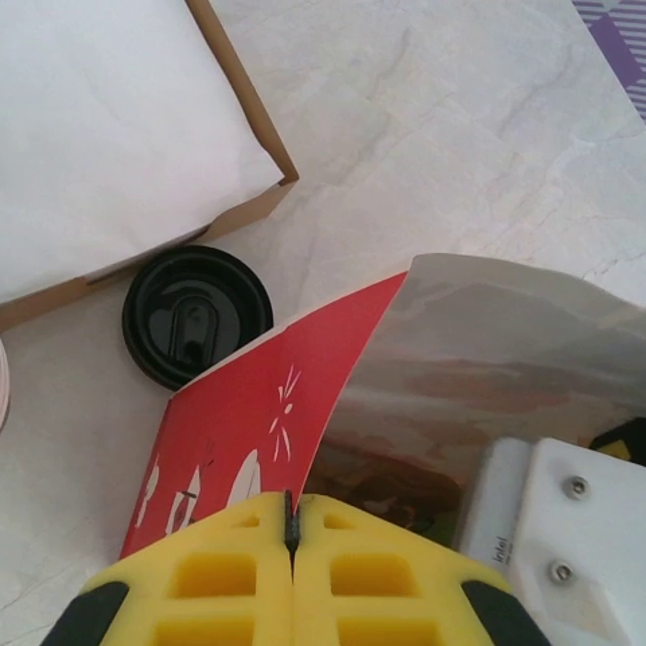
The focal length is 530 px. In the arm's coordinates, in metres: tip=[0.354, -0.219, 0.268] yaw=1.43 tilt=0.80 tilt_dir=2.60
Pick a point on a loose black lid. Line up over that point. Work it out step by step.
Loose black lid: pixel (197, 314)
Spot straight below the gripper: (141, 486)
Offset right in the image ~ 0.025 m
Offset up in the image ~ 0.103 m
Image right, in the arm's axes = (cos(yaw), sin(yaw)) = (cos(1.43), sin(1.43)) = (0.140, 0.990)
Image up, in the arm's axes = (-sin(yaw), cos(yaw)) = (-0.990, 0.140)
Move = offset right * image right + offset up * image up = 0.025 * (0.140, 0.990) + 0.103 * (-0.990, 0.140) = (-0.098, 0.039) m
New position = tip + move = (0.354, -0.219) + (-0.098, 0.039) = (0.256, -0.180) m
Distance to move = sqrt((-0.098)**2 + 0.039**2) = 0.105 m
Lined up before moving (within 0.02 m)? 0.105 >= 0.02, so no
